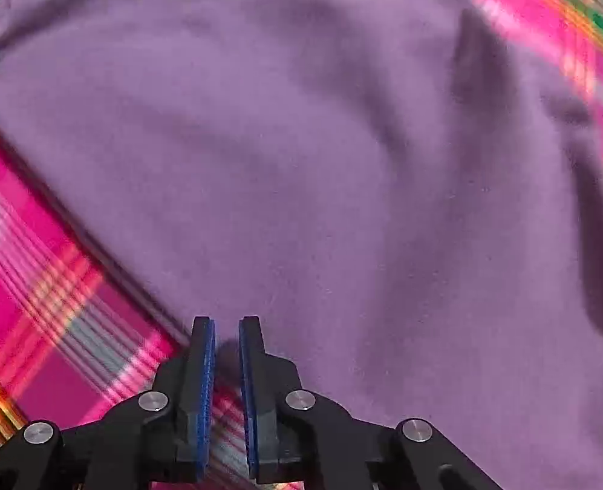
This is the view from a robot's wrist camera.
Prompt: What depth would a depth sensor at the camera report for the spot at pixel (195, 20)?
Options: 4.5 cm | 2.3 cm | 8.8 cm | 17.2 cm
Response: 17.2 cm

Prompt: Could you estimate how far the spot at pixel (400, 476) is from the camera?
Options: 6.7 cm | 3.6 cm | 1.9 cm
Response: 6.7 cm

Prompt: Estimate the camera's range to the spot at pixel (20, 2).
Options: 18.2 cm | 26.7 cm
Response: 18.2 cm

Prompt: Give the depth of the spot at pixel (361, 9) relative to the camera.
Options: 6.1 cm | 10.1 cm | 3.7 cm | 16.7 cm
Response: 16.7 cm

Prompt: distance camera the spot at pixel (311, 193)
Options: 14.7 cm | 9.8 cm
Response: 14.7 cm

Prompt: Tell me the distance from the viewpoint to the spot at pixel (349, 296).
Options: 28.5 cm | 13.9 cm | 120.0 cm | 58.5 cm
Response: 13.9 cm

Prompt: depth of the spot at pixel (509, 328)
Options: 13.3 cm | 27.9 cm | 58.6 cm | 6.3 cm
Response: 13.3 cm

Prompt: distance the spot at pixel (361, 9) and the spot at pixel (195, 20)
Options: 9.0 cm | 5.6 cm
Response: 9.0 cm

